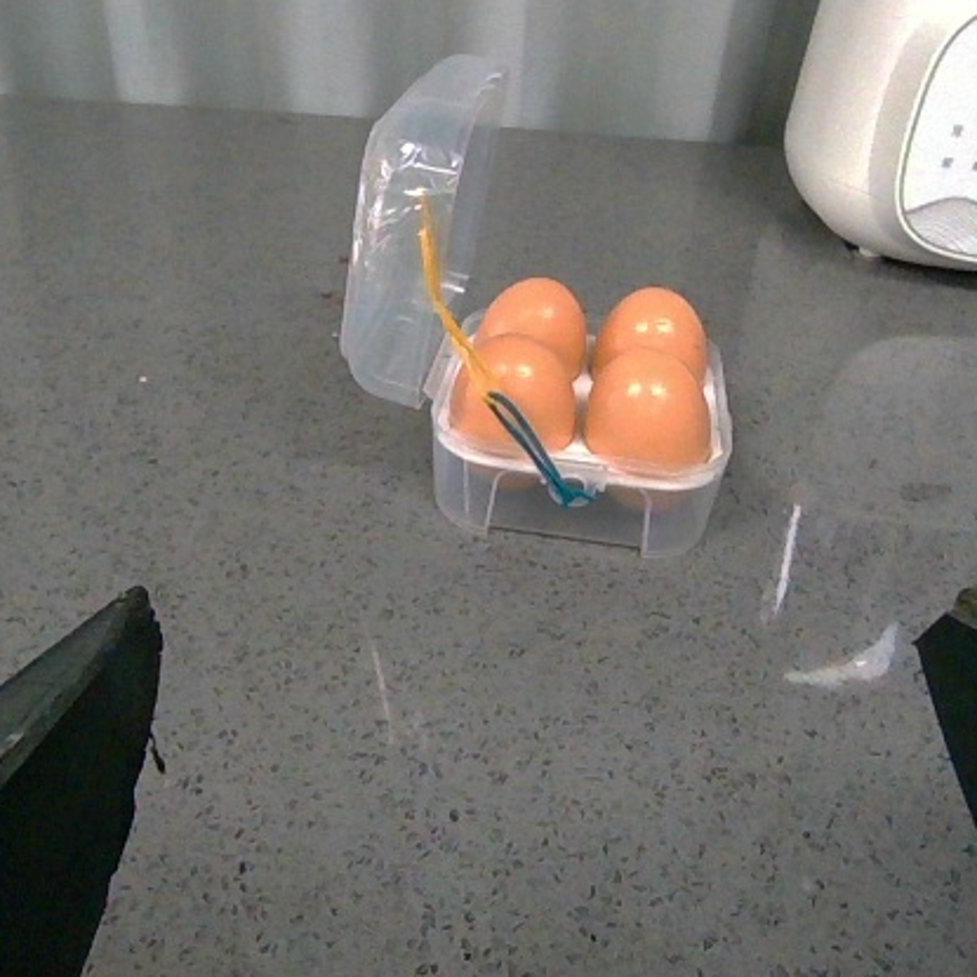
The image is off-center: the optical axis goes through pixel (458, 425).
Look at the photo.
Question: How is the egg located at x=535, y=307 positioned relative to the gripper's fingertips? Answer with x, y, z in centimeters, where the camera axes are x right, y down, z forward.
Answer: (1.9, -6.3, 23.1)

